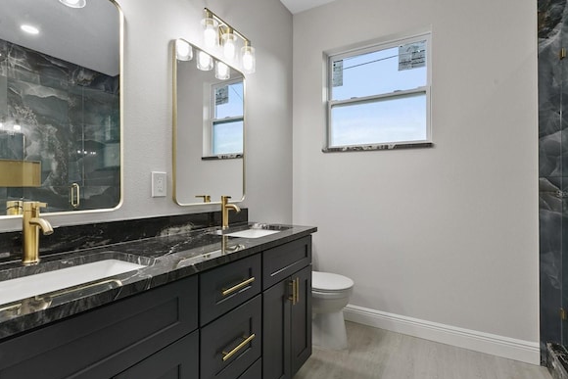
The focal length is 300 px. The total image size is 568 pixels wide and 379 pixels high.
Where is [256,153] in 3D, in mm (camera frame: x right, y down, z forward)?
(-218, -282, 2341)

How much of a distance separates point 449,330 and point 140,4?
2.83 m

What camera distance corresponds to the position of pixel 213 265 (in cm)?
103

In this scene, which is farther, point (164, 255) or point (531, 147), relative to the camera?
point (531, 147)

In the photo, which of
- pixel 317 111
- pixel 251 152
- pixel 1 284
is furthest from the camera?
pixel 317 111

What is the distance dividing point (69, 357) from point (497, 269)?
2.44 m

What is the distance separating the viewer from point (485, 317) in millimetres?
2133

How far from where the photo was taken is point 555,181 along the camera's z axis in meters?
1.90

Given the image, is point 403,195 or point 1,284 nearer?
point 1,284

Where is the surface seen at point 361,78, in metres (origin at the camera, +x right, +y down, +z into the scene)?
(0.69, -0.98, 2.69)

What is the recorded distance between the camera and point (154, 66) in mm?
1516

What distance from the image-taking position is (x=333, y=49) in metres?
2.71

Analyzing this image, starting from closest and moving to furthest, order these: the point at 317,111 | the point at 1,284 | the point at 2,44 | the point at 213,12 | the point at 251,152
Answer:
the point at 1,284 → the point at 2,44 → the point at 213,12 → the point at 251,152 → the point at 317,111

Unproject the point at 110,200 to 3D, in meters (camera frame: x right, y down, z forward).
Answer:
(-0.75, 0.05, 1.29)

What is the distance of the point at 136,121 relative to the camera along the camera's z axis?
1.42 metres

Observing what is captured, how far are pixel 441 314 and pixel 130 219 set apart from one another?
88.2 inches

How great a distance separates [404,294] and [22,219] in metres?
2.43

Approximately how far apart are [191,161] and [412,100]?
5.96 ft

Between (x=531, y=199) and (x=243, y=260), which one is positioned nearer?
(x=243, y=260)

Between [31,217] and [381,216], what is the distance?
7.29 feet

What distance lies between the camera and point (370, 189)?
2.52 meters

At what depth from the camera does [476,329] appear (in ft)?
7.07

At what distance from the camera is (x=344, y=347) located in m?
2.14
